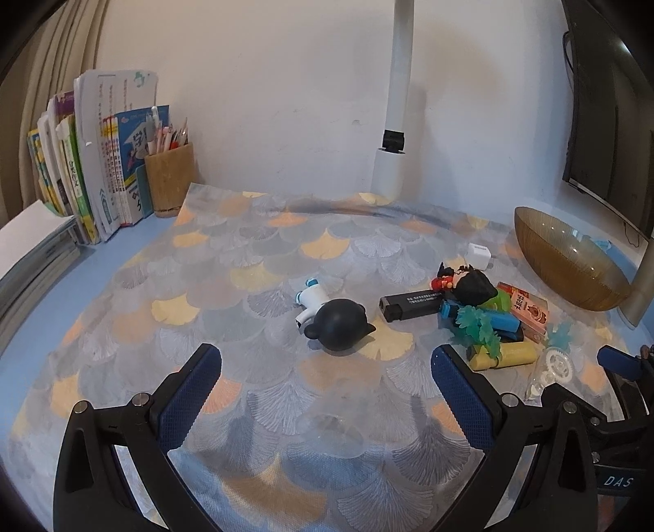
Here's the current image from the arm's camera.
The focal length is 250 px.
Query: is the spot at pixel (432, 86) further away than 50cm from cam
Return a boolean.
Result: False
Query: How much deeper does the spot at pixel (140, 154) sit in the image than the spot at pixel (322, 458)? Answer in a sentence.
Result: The distance from the camera to the spot at pixel (140, 154) exceeds that to the spot at pixel (322, 458) by 20.1cm.
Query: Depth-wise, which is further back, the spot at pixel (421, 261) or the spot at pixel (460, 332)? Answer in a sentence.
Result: Between the spot at pixel (421, 261) and the spot at pixel (460, 332), the greater distance from the camera belongs to the spot at pixel (421, 261).
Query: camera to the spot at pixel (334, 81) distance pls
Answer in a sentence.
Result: The spot at pixel (334, 81) has a depth from the camera of 32.7cm.
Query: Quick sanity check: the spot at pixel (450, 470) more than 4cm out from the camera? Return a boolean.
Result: True
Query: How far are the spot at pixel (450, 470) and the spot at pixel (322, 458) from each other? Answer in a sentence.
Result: Going straight from the spot at pixel (450, 470) to the spot at pixel (322, 458) covers 8.1cm.
